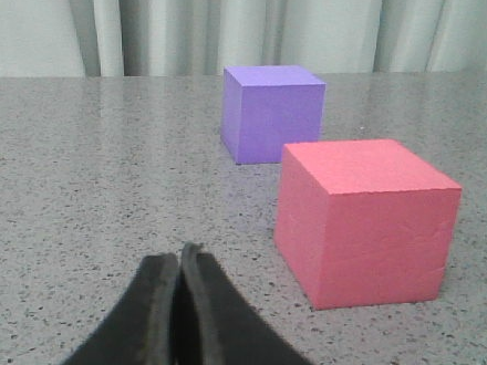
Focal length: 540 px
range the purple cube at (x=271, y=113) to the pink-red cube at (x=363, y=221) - 17 cm.
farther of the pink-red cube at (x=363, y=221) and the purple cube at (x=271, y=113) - The purple cube.
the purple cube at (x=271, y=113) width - 8 cm.
